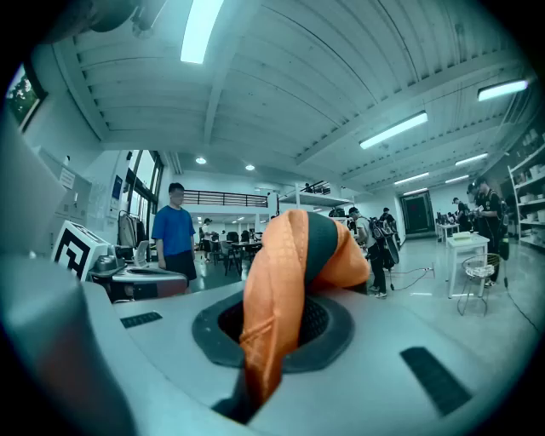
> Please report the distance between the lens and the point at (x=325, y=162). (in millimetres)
approx. 3028 millimetres
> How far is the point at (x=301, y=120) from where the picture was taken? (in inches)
approx. 68.5 inches
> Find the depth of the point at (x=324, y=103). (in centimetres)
approx. 139.0 centimetres
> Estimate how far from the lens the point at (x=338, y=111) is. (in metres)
approx. 1.515 metres
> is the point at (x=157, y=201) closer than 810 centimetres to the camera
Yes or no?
yes
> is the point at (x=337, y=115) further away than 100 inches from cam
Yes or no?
no
